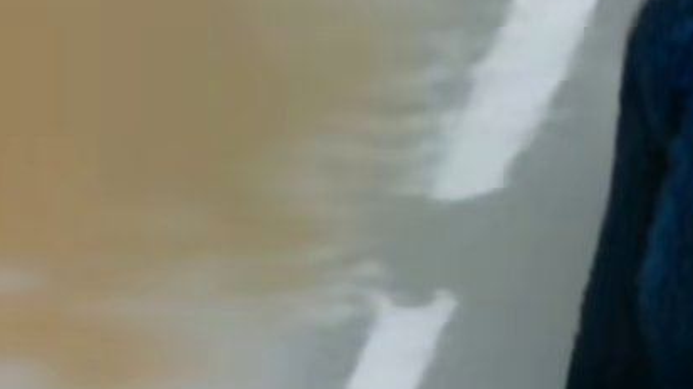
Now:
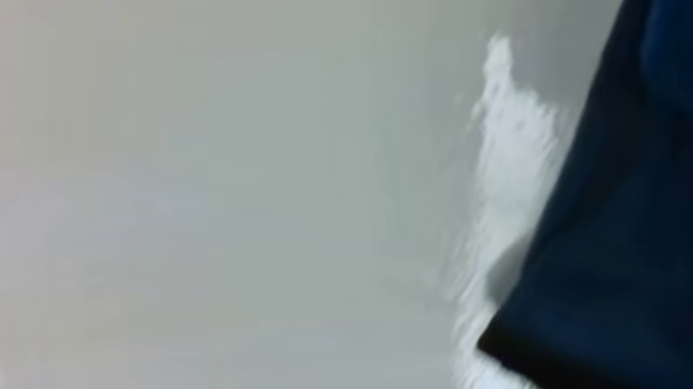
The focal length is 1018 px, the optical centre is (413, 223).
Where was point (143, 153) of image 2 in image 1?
out of view
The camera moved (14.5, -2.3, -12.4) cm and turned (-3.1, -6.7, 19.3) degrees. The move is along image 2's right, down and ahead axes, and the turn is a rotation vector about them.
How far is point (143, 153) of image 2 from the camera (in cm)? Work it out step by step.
Same point in image 1: out of view, so can't triangulate
Estimated depth ≈ 23.1 cm
